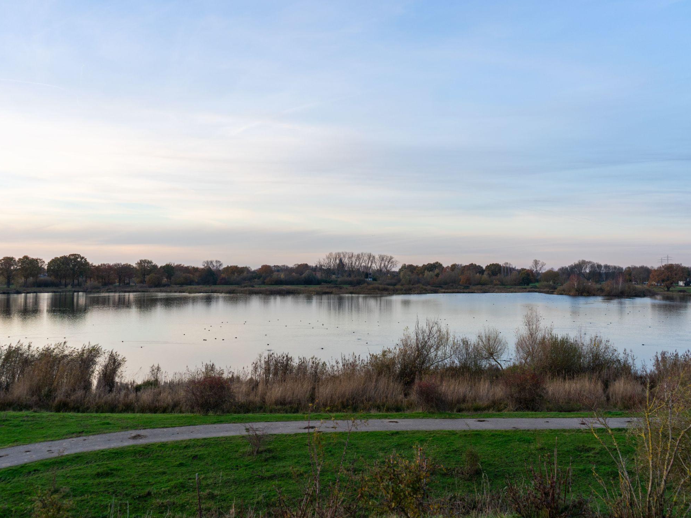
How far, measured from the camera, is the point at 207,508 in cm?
622

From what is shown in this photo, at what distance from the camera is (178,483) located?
694cm

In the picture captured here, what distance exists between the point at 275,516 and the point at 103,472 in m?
3.13

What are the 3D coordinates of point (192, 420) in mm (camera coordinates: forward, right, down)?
(10419, -3270, 3455)

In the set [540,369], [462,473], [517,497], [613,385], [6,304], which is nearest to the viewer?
[517,497]

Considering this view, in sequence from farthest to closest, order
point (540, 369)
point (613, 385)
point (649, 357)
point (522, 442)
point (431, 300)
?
point (431, 300), point (649, 357), point (540, 369), point (613, 385), point (522, 442)

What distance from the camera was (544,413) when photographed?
457 inches

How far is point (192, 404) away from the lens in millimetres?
12165

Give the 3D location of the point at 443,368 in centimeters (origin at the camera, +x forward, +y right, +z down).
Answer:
(1851, 374, 418)

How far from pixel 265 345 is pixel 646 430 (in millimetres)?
22607

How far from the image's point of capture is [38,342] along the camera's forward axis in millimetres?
26817

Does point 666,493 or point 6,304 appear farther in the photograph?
point 6,304

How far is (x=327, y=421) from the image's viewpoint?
414 inches

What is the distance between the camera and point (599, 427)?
986cm

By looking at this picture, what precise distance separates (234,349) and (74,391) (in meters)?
12.6

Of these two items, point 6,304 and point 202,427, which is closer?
point 202,427

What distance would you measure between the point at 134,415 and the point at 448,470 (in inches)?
295

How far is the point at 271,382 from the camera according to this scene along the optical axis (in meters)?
15.7

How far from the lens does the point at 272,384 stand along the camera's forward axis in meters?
14.8

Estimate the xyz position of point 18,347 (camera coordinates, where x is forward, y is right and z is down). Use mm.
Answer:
(16711, -11133, 3017)

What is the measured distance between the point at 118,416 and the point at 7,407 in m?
4.19

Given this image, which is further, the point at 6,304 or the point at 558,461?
the point at 6,304

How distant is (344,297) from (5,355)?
58494mm
